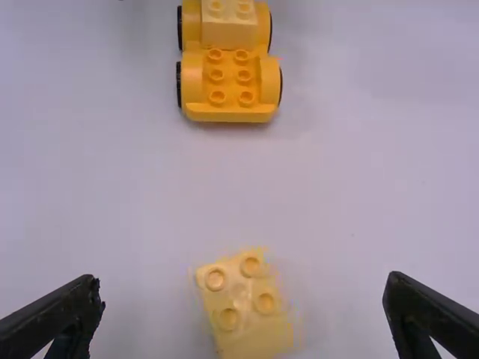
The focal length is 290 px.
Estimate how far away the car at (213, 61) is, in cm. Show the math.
Actual size ≈ 5.6 cm
Edges: (178, 61), (278, 61)
Size in the image = 278 - 178 = 100 px
Distance = focal length * actual size / size in the image = 290 * 5.6 / 100 = 16.2 cm
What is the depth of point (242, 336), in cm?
11.9
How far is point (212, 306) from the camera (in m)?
0.122
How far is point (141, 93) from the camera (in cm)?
18.5
